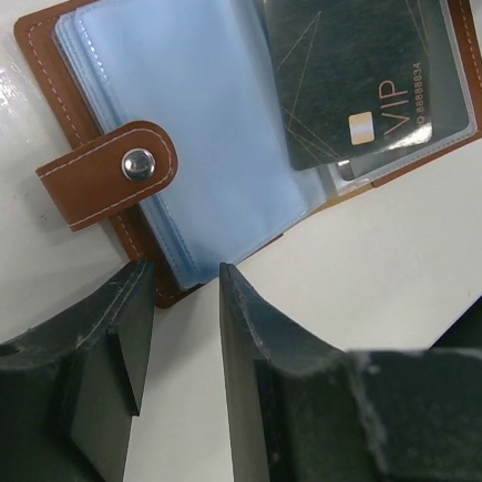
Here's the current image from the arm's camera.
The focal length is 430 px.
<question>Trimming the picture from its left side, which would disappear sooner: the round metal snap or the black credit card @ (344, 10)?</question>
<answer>The round metal snap</answer>
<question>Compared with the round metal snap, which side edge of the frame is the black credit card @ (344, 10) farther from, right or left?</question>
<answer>Left</answer>
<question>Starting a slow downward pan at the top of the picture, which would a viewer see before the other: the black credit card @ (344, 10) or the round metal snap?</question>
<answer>The black credit card</answer>
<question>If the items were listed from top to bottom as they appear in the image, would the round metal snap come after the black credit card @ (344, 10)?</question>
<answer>Yes</answer>
